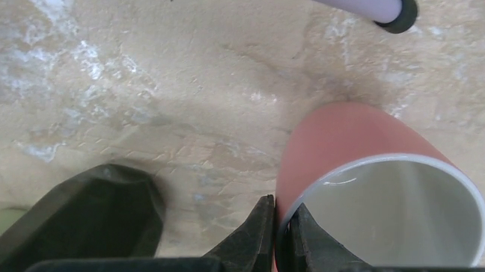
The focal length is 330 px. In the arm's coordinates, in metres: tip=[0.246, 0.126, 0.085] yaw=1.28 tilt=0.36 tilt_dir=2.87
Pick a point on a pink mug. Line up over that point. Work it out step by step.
Pink mug: pixel (391, 199)
Where the gripper would land: (281, 221)
Offset right in the picture ≈ 0.062 m
Offset up in the picture ≈ -0.012 m, after correcting for the viewing angle (in raw pixels, the point is above the landing spot)
Picture right, in the arm's axes = (cos(yaw), sin(yaw)) = (cos(1.28), sin(1.28)) = (0.287, 0.958)
Picture up, in the arm's axes = (-sin(yaw), cos(yaw)) = (-0.958, 0.287)
Move = offset right * picture right + offset up * picture up = 0.062 * (0.287, 0.958) + (-0.012) * (-0.958, 0.287) = (0.029, 0.056) m
Target = tip + move = (0.246, 0.126) + (0.029, 0.056) = (0.275, 0.182) m
Distance to move = sqrt(0.029^2 + 0.056^2) = 0.063 m
Lined up already (within 0.02 m)? 0.063 >= 0.02, so no
